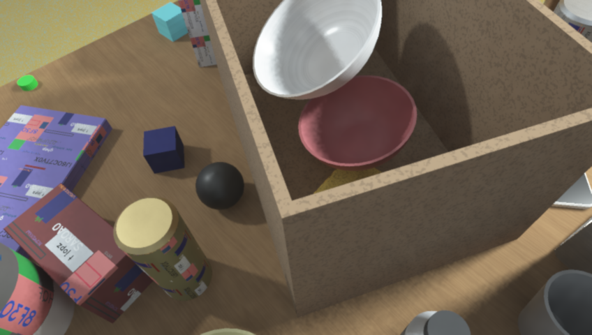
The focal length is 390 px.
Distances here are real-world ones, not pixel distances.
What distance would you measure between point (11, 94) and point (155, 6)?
1.994 meters

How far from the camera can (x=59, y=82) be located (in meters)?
0.617

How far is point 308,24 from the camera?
0.497m

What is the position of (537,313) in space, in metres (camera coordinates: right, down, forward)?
(0.210, 0.127, 0.334)

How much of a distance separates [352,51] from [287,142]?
14.5 centimetres

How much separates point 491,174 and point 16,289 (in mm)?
389

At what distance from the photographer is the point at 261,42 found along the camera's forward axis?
0.486 m

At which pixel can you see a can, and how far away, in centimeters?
[163,247], 30.7 centimeters

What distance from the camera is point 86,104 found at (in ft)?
1.921

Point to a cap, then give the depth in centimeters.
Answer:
[27, 83], 60.1 centimeters

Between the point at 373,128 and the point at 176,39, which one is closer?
the point at 373,128

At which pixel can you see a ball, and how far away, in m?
(219,185), 0.429 m

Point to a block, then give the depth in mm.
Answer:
(163,149), 477 mm

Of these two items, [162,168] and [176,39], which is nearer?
[162,168]

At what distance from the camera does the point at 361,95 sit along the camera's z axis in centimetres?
47.2

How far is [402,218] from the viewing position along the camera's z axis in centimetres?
27.2

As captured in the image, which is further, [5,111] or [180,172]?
[5,111]

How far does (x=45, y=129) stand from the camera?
530 mm

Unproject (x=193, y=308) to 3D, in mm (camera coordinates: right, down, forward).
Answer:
(-107, 148, 405)

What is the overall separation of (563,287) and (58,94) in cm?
69.9

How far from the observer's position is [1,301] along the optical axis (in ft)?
1.034
